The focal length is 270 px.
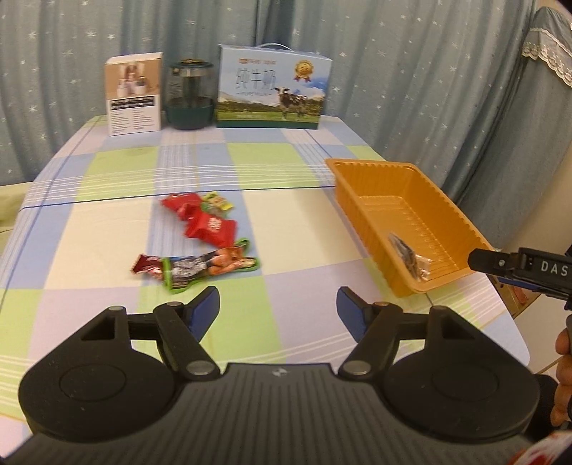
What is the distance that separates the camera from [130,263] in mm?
298

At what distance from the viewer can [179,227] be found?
35.9 cm

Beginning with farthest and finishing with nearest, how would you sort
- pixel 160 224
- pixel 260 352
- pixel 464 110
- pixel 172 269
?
pixel 464 110, pixel 160 224, pixel 172 269, pixel 260 352

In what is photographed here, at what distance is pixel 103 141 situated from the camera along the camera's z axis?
50.8cm

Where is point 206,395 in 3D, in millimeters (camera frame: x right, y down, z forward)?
(-16, 38, 49)

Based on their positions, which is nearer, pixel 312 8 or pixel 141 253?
pixel 141 253

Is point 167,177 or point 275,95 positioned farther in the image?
point 275,95

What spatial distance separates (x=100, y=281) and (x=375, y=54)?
990mm

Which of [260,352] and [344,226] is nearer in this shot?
[260,352]

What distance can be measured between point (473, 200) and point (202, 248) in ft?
4.55

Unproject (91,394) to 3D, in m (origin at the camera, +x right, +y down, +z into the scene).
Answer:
(-0.043, 0.039, 0.041)

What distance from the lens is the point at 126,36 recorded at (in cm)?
53.4

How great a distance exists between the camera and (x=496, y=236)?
3.478 feet

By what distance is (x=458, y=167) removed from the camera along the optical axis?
1.20 metres

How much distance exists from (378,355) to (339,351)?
22.2 cm

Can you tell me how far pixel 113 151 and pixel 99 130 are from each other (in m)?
0.16

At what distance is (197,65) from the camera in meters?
0.51

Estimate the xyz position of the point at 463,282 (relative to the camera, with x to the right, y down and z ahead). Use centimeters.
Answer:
(30.1, 9.2, 35.3)

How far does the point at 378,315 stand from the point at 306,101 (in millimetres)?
650

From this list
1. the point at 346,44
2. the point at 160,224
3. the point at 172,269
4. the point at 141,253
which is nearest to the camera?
the point at 172,269

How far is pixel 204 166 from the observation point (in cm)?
47.7

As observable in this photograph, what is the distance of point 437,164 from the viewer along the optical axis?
110.5 centimetres

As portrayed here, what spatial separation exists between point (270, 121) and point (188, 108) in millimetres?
209
